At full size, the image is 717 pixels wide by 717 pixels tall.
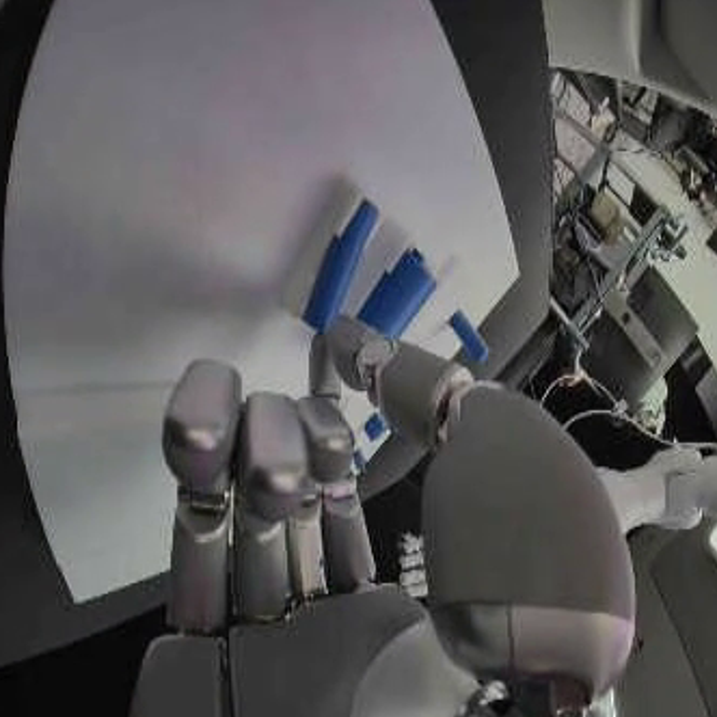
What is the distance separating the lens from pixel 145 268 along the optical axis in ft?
0.292

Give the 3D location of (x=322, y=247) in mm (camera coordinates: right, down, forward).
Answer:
(-16, -40, 129)

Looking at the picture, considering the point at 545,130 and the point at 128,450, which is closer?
the point at 128,450

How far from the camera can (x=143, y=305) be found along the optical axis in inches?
3.77

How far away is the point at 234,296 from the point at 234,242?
0.022 metres

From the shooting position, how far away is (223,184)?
9.1 centimetres

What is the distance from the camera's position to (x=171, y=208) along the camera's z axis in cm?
8.4

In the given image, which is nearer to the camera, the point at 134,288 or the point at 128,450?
the point at 134,288

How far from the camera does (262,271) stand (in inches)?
4.88

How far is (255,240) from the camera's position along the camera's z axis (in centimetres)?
11.3

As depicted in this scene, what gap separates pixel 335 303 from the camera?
0.433 ft

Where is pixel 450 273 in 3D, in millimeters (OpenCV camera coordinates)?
(70, -54, 216)

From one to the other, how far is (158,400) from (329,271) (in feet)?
0.320

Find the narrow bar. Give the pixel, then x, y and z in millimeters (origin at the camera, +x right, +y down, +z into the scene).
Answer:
(348, 260), at (-4, -35, 127)

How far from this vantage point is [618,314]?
2.857ft

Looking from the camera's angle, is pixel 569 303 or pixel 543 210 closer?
pixel 543 210

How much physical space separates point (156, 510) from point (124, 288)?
0.147m

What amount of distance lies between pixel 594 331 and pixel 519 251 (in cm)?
117.0
